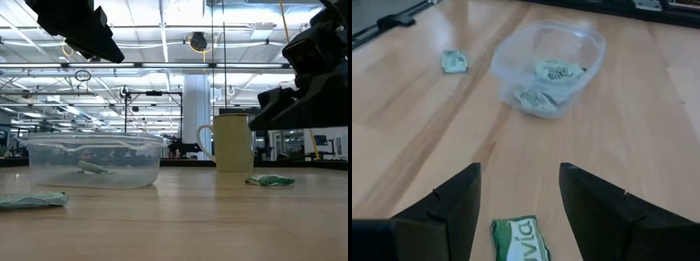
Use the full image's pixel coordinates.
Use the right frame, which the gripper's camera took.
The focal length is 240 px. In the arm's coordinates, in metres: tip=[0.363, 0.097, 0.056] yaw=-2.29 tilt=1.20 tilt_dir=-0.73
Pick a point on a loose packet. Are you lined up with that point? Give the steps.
Loose packet: pixel (517, 239)
Where the gripper would land if lowered vertically: (509, 227)
Gap right in the image ≈ 0.004 m
Gap up in the image ≈ -0.007 m
Image right, in the arm's axes = (cos(yaw), sin(yaw)) = (cos(-2.29), sin(-2.29)) = (-0.659, -0.752)
Image up, in the arm's axes = (-sin(yaw), cos(yaw)) = (0.752, -0.659)
Move = gap right * image right + gap up * image up = 0.004 * (-0.659, -0.752) + (-0.007) * (0.752, -0.659) = (-0.008, 0.002) m
Target = tip + move = (0.363, 0.097) + (-0.008, 0.002) = (0.355, 0.099) m
Length of the move = sqrt((-0.008)^2 + 0.002^2) = 0.008 m
Lined up (within 0.02 m)? 0.008 < 0.02, so yes
